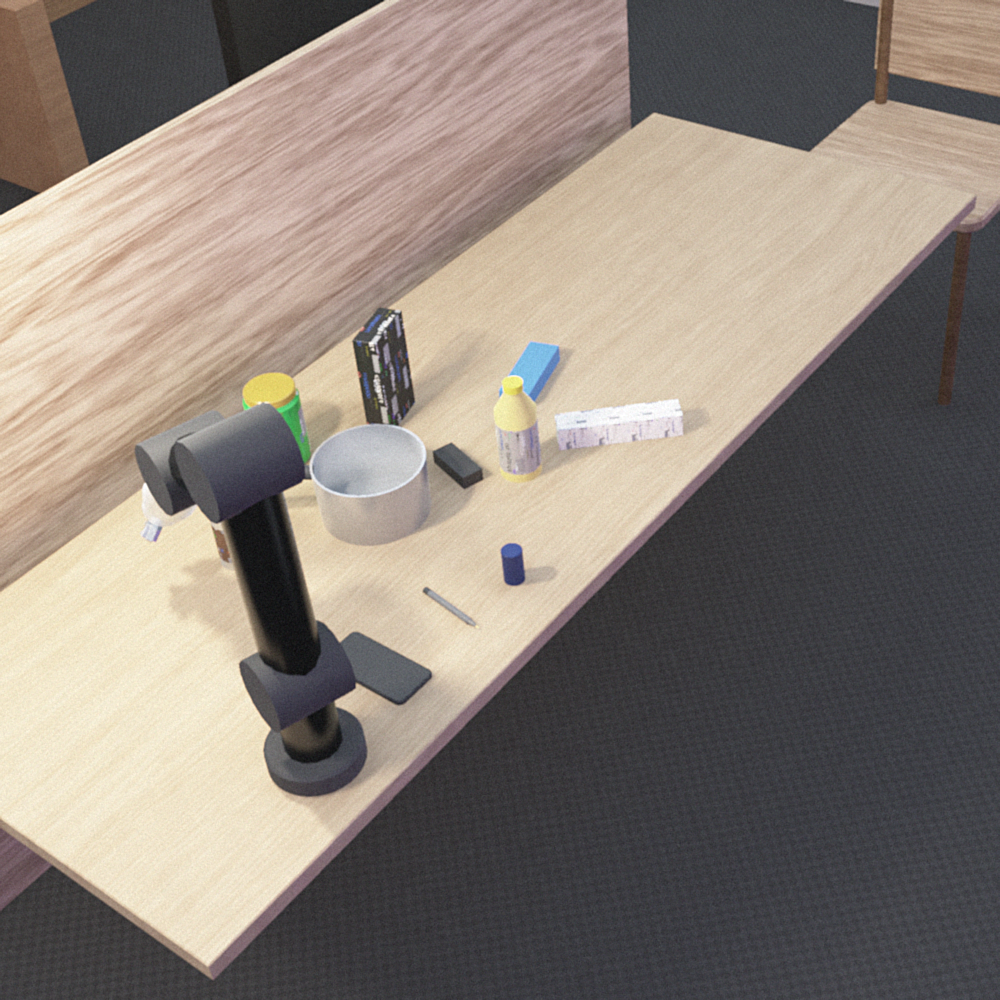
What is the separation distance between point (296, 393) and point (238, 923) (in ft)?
2.863

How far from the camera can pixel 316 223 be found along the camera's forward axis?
263.1cm

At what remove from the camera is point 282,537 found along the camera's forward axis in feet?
5.613

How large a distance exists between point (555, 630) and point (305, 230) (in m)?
0.888

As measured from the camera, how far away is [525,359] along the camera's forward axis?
8.357 ft

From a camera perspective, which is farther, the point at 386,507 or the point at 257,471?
the point at 386,507

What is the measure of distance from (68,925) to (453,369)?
1111mm

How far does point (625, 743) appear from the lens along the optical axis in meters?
2.754

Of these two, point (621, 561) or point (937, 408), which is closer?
point (621, 561)

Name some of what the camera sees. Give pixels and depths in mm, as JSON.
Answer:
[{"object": "box", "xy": [619, 424], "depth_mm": 2380}, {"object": "pen", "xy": [449, 607], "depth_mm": 2142}]

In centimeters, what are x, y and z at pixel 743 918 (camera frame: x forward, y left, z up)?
(245.8, -38.4, -65.9)

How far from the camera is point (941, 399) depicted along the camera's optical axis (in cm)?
340.8

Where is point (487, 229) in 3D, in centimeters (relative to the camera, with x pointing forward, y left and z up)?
(303.0, 2.4, 52.5)

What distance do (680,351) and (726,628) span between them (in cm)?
62.8

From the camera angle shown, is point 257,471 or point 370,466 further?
point 370,466

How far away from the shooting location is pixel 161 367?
245.8cm

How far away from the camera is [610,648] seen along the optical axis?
2.935 metres

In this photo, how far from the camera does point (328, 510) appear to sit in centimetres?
225.6
